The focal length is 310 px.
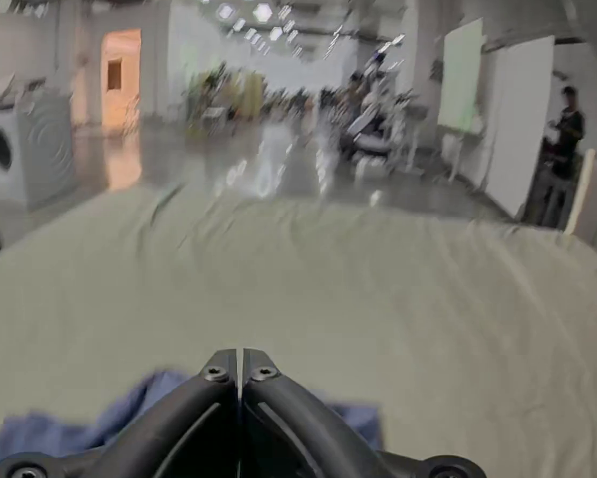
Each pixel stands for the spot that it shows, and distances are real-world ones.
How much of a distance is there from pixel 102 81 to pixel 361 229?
748.6 cm

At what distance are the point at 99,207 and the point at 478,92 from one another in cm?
445.2

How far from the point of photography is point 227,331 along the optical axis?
462 millimetres

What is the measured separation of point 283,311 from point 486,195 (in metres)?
3.874

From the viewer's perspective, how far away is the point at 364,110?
151.15 inches

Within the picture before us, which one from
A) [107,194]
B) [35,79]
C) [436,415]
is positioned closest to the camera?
[436,415]

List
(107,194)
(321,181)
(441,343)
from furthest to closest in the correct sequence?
(321,181)
(107,194)
(441,343)

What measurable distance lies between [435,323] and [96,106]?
7881 mm

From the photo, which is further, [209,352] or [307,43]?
[307,43]

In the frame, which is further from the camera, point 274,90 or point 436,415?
point 274,90

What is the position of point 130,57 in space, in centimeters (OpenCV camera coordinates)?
(-373.8, -423.8, 548.2)

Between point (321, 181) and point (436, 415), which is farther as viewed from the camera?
point (321, 181)

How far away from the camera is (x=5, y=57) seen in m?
3.400

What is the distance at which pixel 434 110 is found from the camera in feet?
16.813

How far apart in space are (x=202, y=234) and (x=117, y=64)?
738.8cm

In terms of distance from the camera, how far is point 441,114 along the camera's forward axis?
4.077 m

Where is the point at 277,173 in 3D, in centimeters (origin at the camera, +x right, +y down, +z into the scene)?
(-22.4, -72.4, 336.1)

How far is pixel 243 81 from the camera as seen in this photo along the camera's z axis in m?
6.237

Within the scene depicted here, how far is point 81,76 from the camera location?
5.144m

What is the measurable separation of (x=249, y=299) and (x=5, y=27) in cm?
762.3

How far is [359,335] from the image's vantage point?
493mm

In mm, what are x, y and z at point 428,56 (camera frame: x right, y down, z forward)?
(2577, -3287, 4811)

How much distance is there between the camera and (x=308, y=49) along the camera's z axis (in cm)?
629.1
